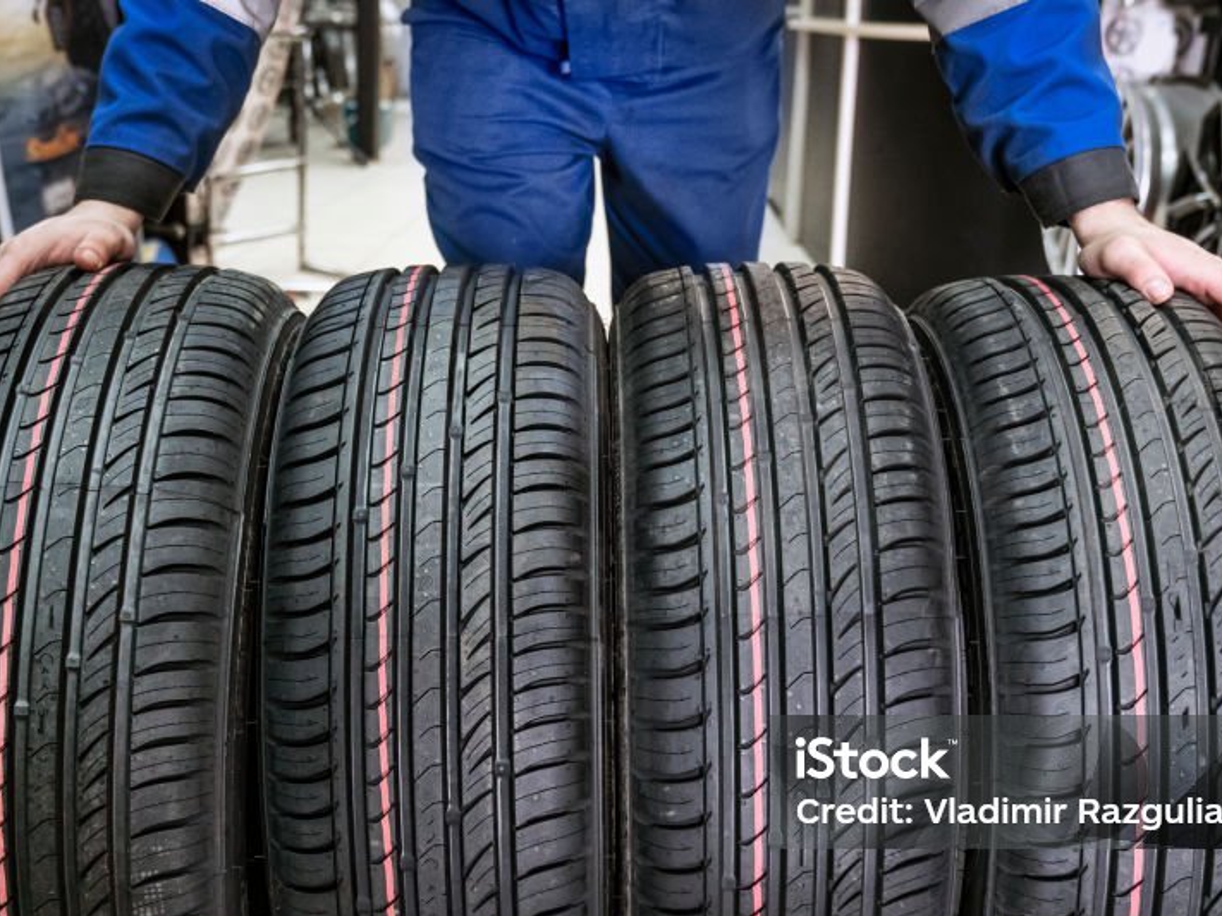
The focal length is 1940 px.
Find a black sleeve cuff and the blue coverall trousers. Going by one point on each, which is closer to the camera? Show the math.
Black sleeve cuff: pixel (1080, 184), depth ≈ 160.6 cm
Blue coverall trousers: pixel (573, 122), depth ≈ 184.0 cm
Comparison: 160.6 < 184.0
Answer: black sleeve cuff
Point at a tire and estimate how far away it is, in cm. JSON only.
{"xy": [1130, 631], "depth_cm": 135.7}
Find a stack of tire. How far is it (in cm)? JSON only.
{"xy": [583, 686], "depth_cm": 137.1}
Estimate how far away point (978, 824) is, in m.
1.383
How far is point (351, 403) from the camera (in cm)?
141.2
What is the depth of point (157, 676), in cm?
136.5
